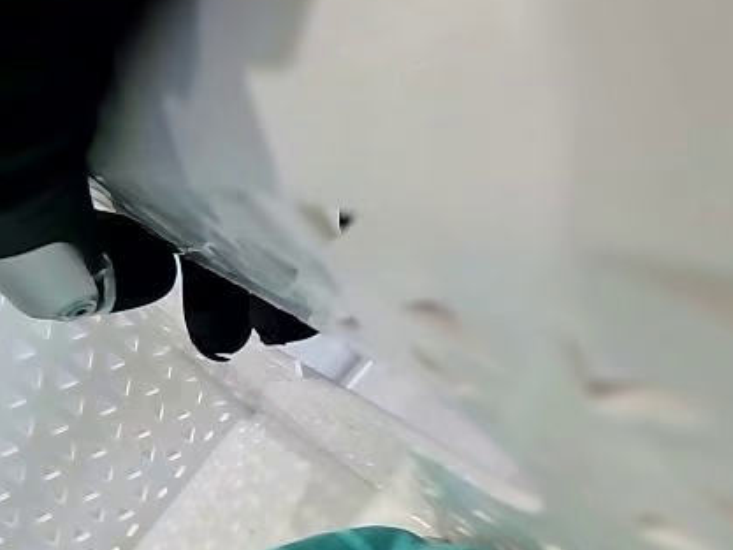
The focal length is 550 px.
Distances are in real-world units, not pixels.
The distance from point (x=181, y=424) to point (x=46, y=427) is 55 mm.
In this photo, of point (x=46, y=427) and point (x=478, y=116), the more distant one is point (x=46, y=427).
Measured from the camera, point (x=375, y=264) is 63 mm away.
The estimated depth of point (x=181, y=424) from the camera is 231 mm.
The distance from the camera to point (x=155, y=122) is 62 mm.
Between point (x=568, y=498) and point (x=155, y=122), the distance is 67 mm.
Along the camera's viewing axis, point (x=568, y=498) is 70 mm out.
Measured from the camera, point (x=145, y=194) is 72 mm away.
